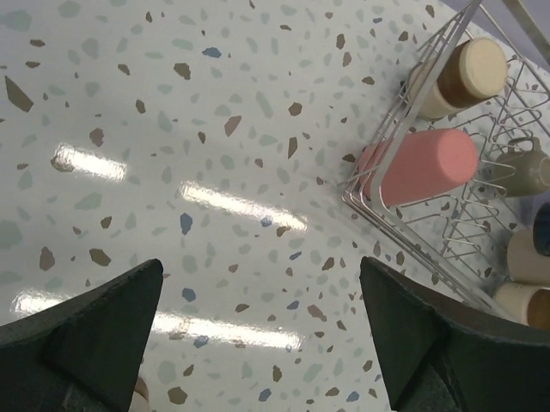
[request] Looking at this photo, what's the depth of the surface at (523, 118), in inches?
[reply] 21.8 inches
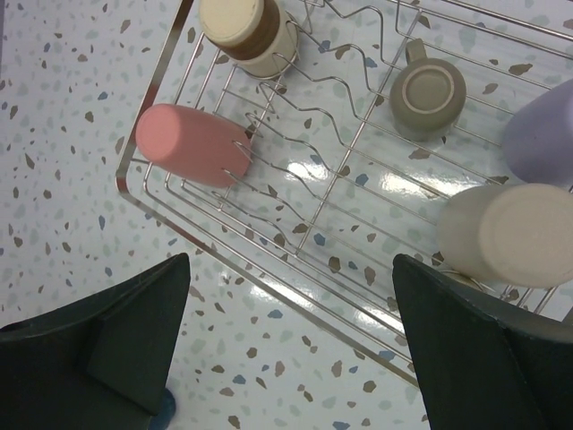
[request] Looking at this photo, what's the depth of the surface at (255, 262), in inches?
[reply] 17.1 inches
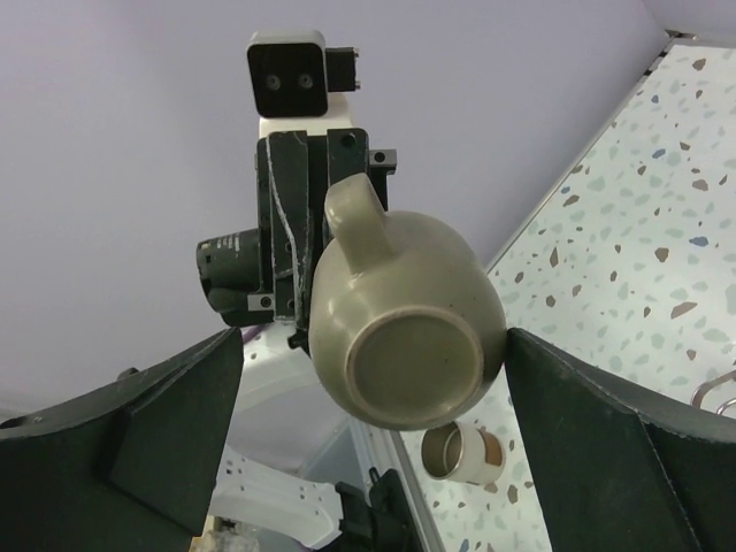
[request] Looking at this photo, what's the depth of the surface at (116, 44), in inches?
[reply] 19.9 inches
